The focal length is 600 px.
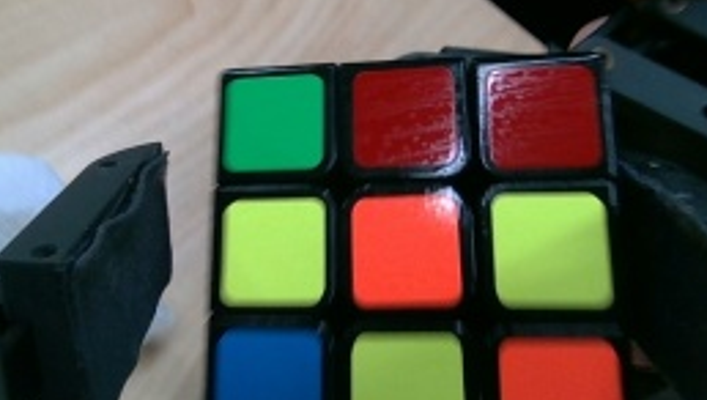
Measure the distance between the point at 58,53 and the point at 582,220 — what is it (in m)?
0.198

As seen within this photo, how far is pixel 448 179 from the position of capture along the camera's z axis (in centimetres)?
10.7

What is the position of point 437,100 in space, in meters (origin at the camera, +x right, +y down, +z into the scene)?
(0.015, -0.018, 0.109)

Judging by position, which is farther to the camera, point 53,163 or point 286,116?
point 53,163

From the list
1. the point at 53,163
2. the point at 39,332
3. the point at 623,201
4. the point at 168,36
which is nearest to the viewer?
the point at 39,332

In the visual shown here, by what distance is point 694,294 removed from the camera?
77 millimetres

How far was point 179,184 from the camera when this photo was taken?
21.0 centimetres

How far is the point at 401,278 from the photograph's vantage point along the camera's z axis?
0.104 m

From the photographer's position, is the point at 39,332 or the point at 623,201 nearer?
the point at 39,332

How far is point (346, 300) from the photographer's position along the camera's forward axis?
105 millimetres

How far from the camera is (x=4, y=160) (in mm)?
182

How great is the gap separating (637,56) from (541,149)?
1.47 inches

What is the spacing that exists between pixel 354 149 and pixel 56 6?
0.586 feet

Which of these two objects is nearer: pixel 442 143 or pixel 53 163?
pixel 442 143

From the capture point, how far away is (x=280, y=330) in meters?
0.104

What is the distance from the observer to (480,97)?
0.108 metres

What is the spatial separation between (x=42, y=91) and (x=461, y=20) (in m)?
0.263

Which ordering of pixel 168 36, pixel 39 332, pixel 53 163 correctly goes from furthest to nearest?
pixel 168 36 → pixel 53 163 → pixel 39 332

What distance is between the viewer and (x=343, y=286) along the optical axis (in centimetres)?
10.5

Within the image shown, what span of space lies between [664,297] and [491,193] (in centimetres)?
3.2

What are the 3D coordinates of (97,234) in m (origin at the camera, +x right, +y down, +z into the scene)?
(-0.033, 0.004, 0.075)

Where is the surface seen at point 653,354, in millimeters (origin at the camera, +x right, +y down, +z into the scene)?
(42, 22, 88)

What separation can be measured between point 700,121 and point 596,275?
0.175ft
